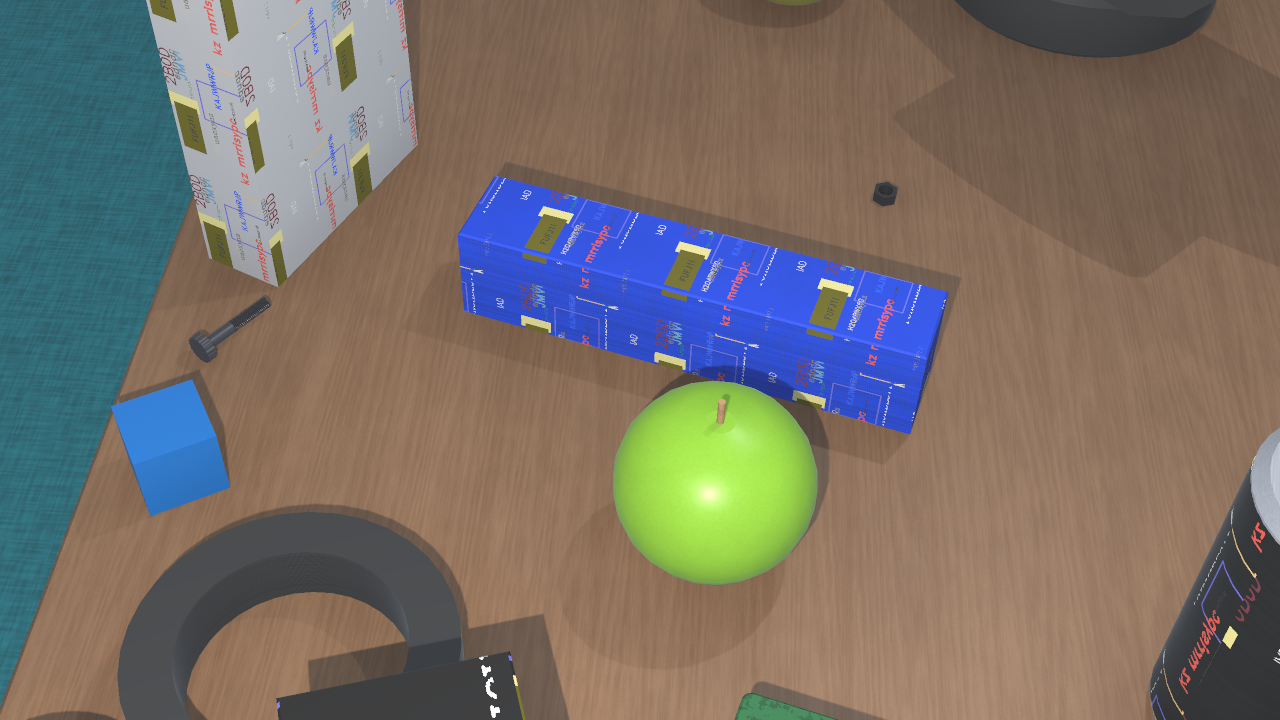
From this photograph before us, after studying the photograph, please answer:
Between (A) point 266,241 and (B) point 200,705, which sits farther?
(A) point 266,241

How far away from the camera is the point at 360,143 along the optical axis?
2.248ft

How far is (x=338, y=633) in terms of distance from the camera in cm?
55.8

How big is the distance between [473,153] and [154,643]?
28.7 cm

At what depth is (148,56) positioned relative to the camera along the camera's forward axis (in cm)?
210.7

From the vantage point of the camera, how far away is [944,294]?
61.2 cm

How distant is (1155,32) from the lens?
775 millimetres

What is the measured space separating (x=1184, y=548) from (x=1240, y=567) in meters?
0.125

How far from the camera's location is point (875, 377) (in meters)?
0.606

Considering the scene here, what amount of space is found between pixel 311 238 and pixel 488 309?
0.085 m

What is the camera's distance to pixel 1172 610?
0.571 m

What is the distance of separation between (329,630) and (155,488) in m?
0.085

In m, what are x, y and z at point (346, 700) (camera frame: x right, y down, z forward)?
(-0.079, 0.092, 0.436)

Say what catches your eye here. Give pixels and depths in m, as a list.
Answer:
- bolt (209, 342): 0.634 m
- box (701, 302): 0.610 m

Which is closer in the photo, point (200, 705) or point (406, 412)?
point (200, 705)

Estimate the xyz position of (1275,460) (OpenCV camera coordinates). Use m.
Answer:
(0.181, 0.029, 0.461)

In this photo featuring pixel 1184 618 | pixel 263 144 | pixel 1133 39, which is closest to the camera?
pixel 1184 618

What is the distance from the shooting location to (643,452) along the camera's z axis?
1.779ft
